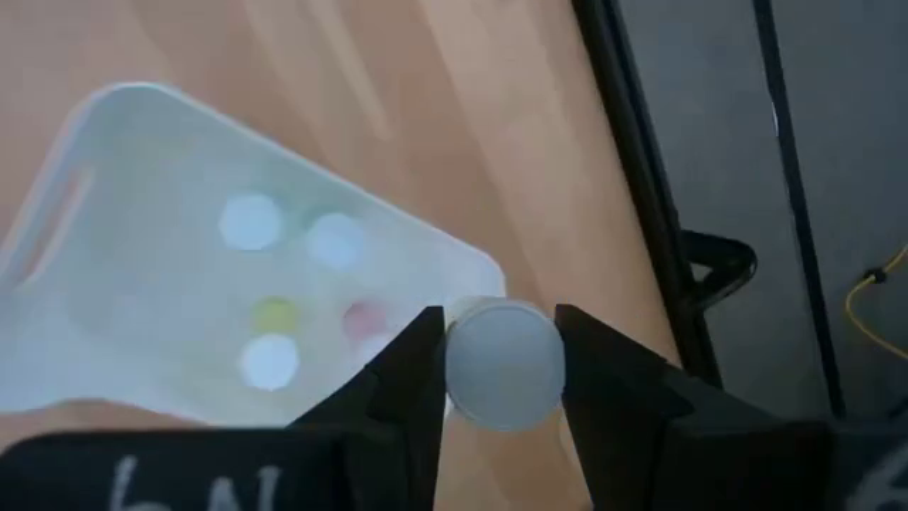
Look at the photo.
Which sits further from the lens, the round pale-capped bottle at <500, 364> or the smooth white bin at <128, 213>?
smooth white bin
